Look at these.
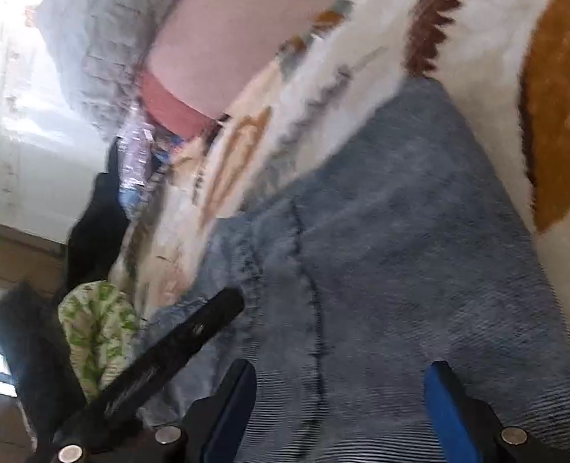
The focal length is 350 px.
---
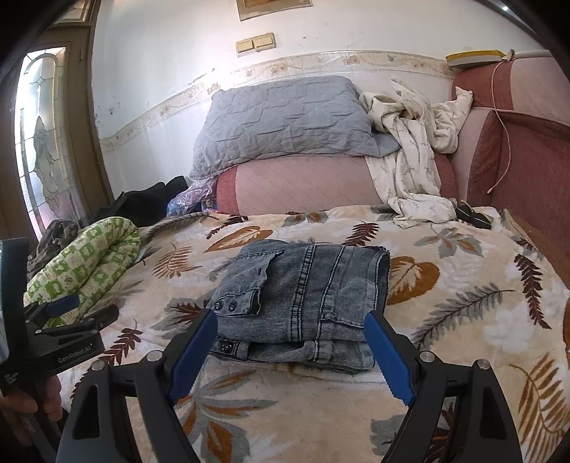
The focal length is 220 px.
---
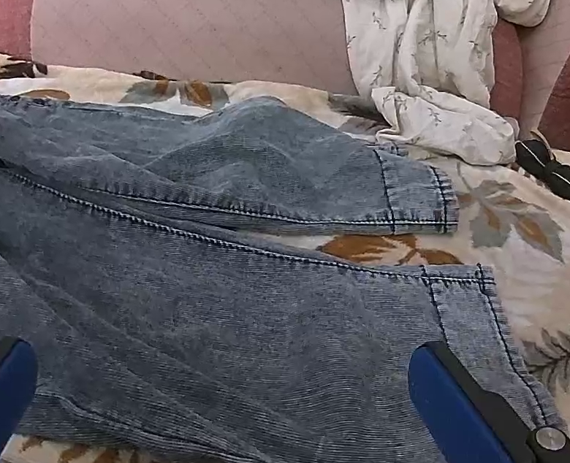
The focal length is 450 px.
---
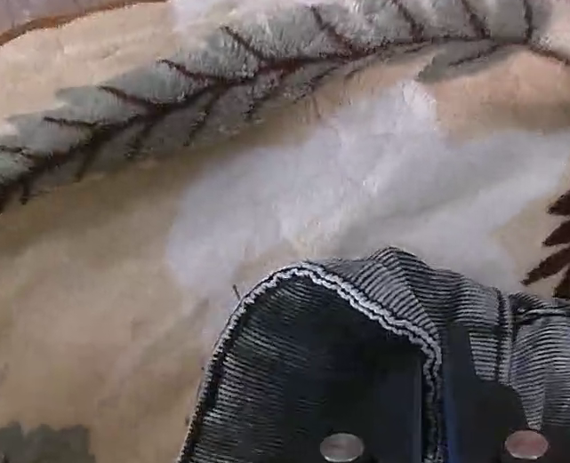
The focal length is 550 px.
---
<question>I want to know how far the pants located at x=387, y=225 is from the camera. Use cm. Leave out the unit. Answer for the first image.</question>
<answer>14.4</answer>
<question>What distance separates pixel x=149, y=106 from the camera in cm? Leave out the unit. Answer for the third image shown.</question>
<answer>46.4</answer>
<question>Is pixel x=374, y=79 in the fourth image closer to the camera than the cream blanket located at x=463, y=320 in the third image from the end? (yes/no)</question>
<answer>Yes</answer>
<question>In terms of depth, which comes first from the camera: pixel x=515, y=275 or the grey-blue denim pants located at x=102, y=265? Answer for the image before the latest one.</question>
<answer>grey-blue denim pants located at x=102, y=265</answer>
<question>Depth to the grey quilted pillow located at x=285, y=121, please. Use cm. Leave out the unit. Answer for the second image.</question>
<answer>55.0</answer>
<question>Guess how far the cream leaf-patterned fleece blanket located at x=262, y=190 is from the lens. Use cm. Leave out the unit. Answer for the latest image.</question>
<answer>16.5</answer>
